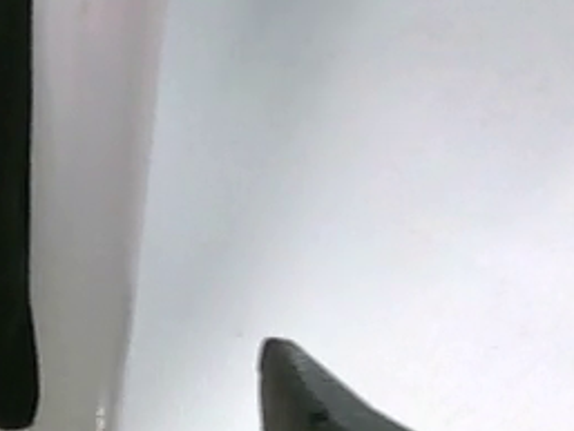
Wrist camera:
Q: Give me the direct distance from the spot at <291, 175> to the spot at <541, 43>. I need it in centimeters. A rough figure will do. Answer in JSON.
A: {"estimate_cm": 6}
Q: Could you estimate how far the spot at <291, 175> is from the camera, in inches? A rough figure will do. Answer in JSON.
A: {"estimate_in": 8}
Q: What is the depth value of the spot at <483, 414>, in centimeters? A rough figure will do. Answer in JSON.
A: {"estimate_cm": 24}
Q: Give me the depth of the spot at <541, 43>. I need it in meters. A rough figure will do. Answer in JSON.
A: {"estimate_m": 0.19}
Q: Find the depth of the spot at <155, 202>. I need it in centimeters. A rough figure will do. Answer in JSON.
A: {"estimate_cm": 22}
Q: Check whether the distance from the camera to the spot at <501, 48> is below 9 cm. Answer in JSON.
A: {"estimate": false}
